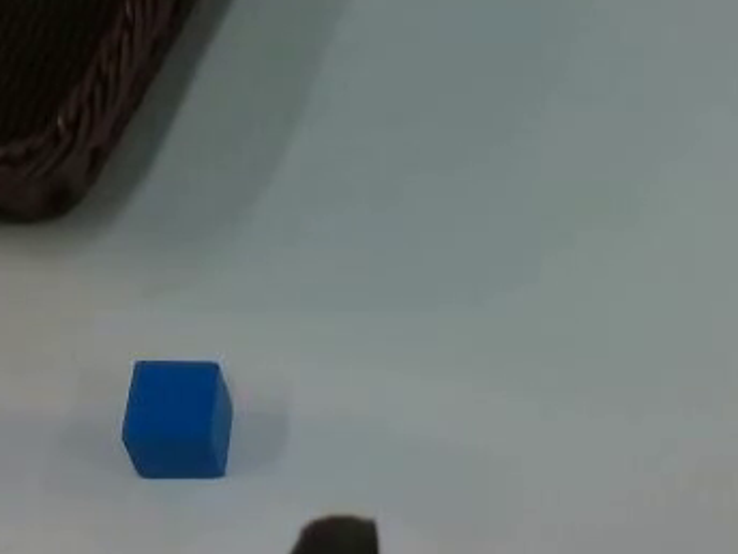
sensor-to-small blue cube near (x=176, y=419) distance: 0.44 meters
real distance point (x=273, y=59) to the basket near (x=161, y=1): 0.08 meters
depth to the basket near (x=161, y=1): 0.51 meters
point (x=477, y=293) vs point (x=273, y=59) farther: point (x=273, y=59)
